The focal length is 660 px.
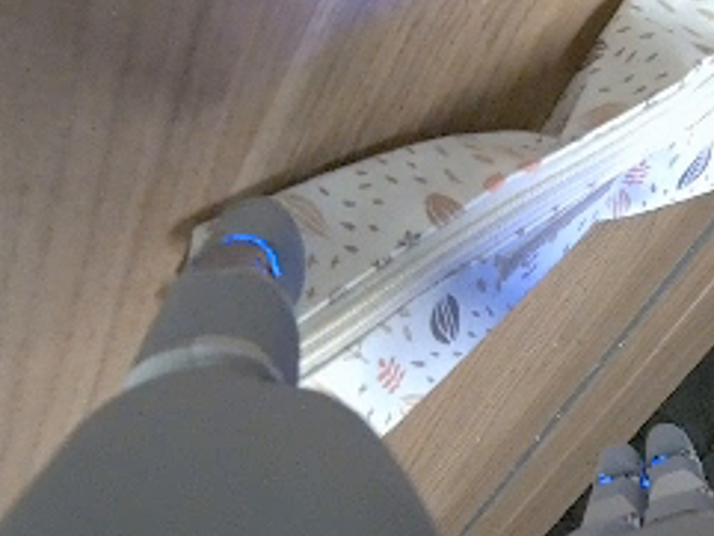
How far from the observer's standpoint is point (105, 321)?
19.8cm

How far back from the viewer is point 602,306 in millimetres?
392

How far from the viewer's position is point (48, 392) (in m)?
0.204

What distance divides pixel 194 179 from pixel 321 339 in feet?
0.173

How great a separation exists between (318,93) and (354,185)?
0.024 meters

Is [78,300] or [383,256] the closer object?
[383,256]

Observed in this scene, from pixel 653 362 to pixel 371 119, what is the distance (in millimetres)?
443

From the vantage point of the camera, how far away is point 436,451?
0.392 meters

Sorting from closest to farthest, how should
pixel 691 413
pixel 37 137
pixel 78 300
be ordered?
pixel 37 137, pixel 78 300, pixel 691 413

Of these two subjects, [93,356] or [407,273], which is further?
[93,356]

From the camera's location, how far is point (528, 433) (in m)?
0.468

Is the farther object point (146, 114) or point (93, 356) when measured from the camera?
point (93, 356)

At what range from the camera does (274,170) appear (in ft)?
0.639

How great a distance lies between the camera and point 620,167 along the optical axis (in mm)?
184

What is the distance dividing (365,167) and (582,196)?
0.062 m

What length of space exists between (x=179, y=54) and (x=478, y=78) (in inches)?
3.60

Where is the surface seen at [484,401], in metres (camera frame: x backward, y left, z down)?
(-0.385, -0.078, 0.074)

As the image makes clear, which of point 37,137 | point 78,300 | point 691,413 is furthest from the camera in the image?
point 691,413

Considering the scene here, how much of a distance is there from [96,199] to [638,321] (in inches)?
15.19

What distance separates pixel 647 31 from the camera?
20.4cm

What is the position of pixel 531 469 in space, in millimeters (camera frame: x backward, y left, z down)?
(-540, -152, 161)

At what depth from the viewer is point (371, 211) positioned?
175 mm

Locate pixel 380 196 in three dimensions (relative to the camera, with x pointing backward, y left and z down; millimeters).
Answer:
(-177, -8, -16)
